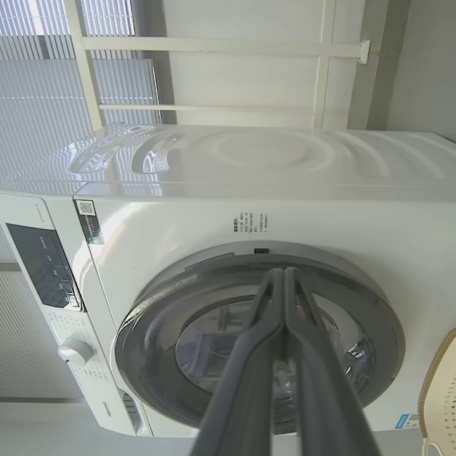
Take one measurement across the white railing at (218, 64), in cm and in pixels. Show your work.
Real span ≈ 78.4 cm
Opposite edges: (77, 64), (329, 64)
Apparent span = 329 - 77 = 252 px
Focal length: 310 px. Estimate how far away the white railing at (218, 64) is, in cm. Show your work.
Distance from the camera = focal length * real span / apparent span = 310 * 78.4 / 252 = 96.4 cm
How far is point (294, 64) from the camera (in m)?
1.021
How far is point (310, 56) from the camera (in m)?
1.006
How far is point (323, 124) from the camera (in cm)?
112.9
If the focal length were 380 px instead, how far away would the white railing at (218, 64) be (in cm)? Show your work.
Distance from the camera = focal length * real span / apparent span = 380 * 78.4 / 252 = 118.2 cm
